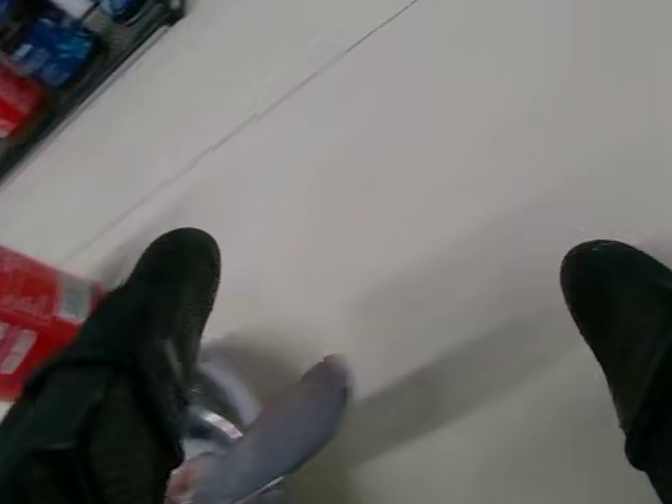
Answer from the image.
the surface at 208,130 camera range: 10.6 inches.
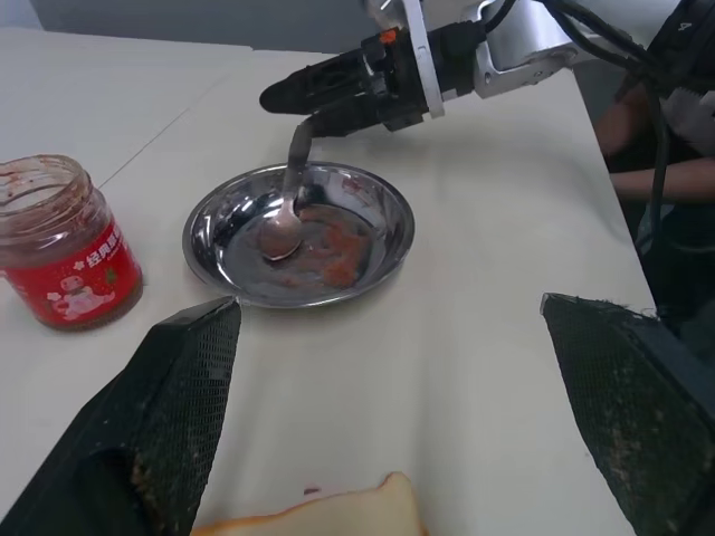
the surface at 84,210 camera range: 8.3 inches.
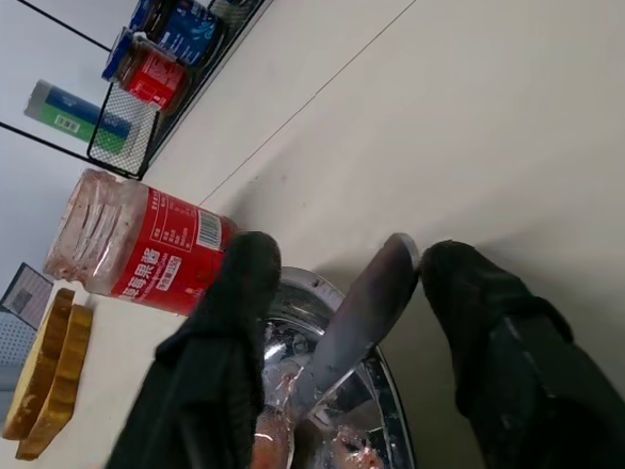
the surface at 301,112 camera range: 9.3 inches.
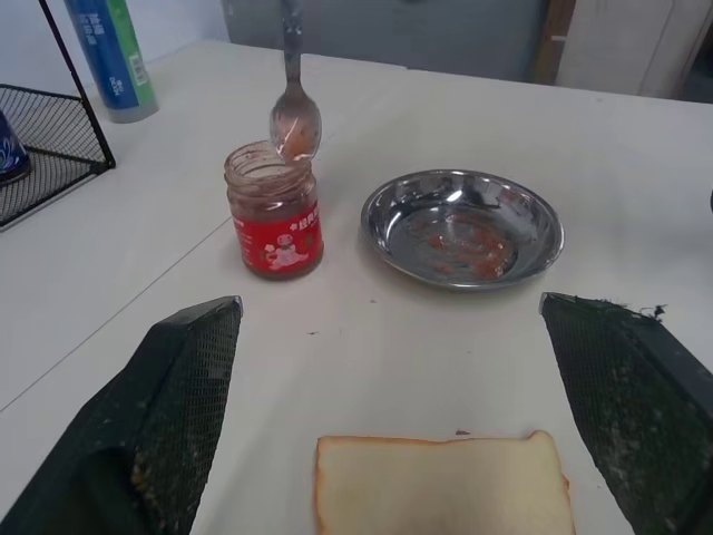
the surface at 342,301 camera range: 11.4 inches.
